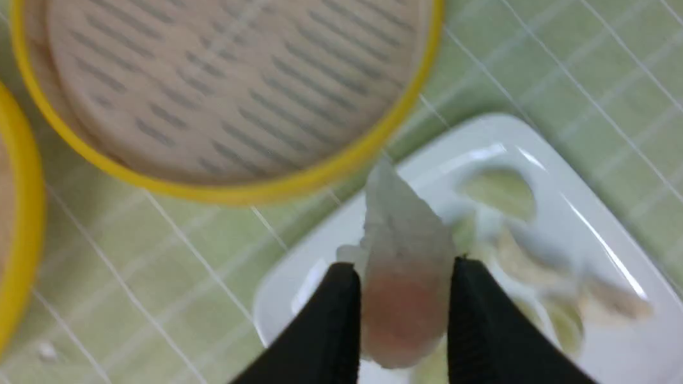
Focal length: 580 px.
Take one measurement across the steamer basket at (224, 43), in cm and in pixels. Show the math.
Actual size ≈ 24.4 cm
Edge pixels: (18, 64), (431, 64)
Apparent size = 431 - 18 = 413 px
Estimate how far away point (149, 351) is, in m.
0.384
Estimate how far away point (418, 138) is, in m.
0.418
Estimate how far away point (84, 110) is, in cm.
36.0
